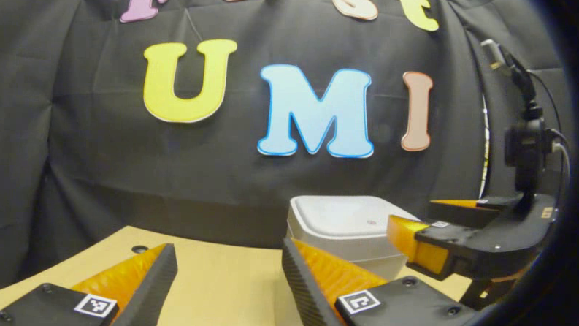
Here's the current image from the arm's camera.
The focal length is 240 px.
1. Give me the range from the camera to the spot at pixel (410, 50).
0.744 m.
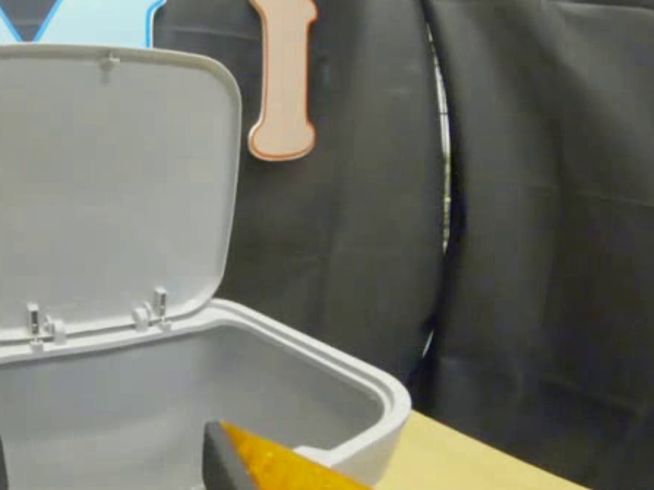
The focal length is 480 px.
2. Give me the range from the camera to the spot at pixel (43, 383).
0.261 m.
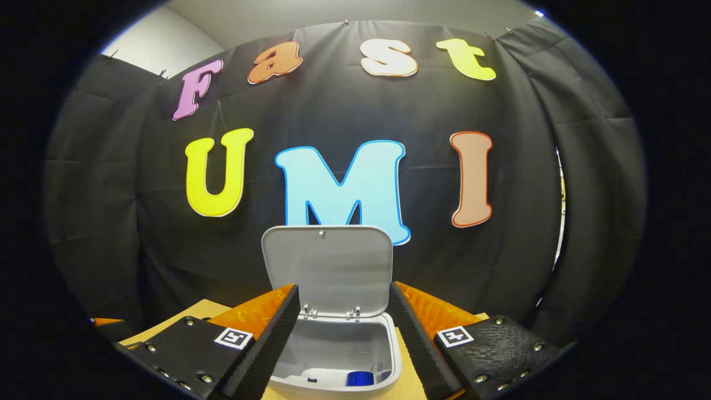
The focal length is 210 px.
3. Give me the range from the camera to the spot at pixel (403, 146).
0.476 m.
